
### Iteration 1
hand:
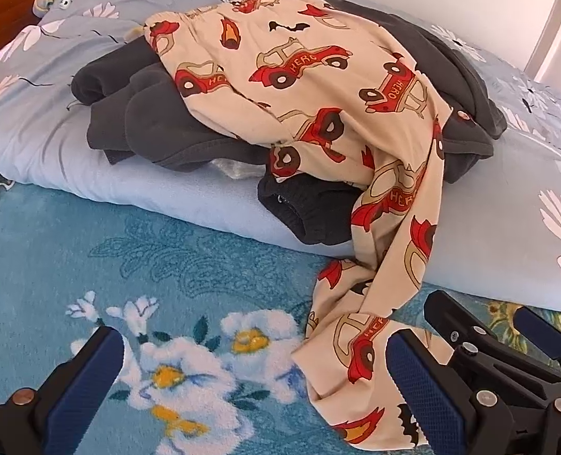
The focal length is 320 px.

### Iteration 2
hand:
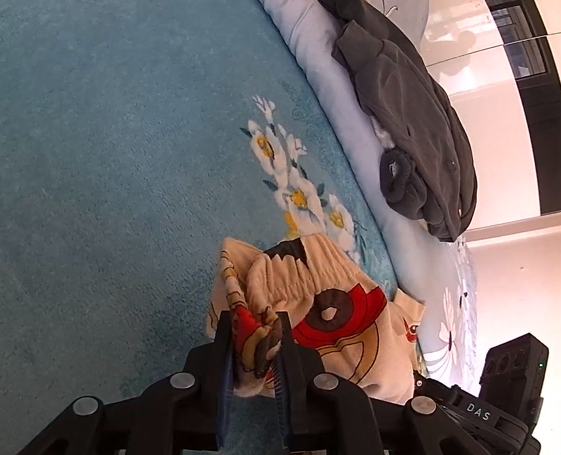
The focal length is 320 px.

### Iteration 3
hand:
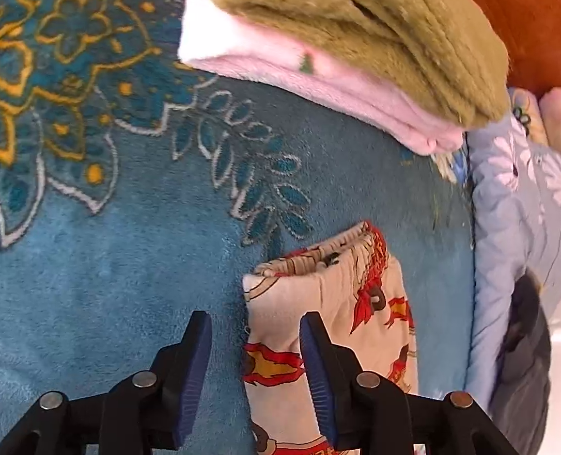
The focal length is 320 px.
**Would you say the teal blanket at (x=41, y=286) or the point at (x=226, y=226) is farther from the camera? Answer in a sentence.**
In this photo, of the teal blanket at (x=41, y=286) and the point at (x=226, y=226), the more distant one is the point at (x=226, y=226).

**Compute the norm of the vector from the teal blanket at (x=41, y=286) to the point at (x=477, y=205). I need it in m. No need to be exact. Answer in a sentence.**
The distance from the teal blanket at (x=41, y=286) to the point at (x=477, y=205) is 0.52 metres.

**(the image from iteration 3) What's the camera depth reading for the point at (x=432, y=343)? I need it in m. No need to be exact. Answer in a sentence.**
Measured from the camera, the point at (x=432, y=343) is 0.31 metres away.

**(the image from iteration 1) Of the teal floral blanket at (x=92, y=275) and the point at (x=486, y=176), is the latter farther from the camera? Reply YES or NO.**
YES

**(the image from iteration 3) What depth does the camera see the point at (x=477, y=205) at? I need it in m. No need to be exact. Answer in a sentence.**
As far as I can tell, the point at (x=477, y=205) is 0.42 metres from the camera.

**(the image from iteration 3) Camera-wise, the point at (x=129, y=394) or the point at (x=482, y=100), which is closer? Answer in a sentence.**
When the point at (x=129, y=394) and the point at (x=482, y=100) are compared by distance to the camera, the closer is the point at (x=129, y=394).

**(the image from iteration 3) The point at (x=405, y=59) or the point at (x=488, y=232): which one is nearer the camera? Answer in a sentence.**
Checking the point at (x=405, y=59) against the point at (x=488, y=232), the one with less depth is the point at (x=405, y=59).

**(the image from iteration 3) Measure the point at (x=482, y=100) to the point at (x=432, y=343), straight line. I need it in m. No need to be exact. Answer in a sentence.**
Taking depth into account, the point at (x=482, y=100) and the point at (x=432, y=343) are 0.26 metres apart.

